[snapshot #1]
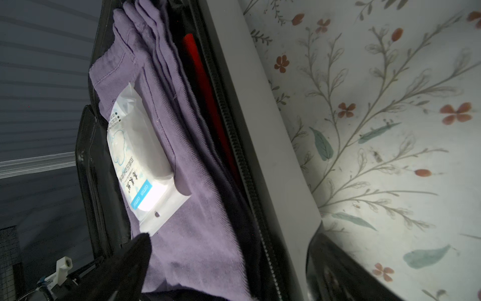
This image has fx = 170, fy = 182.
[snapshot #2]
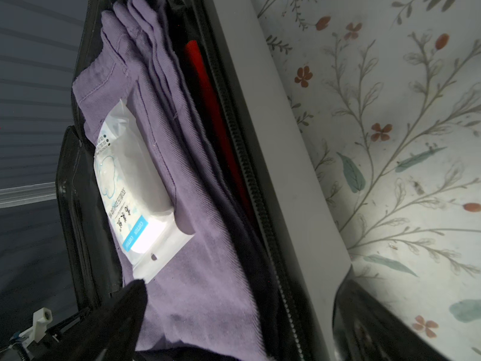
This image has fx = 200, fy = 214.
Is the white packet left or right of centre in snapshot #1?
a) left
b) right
a)
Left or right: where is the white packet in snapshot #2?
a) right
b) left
b)
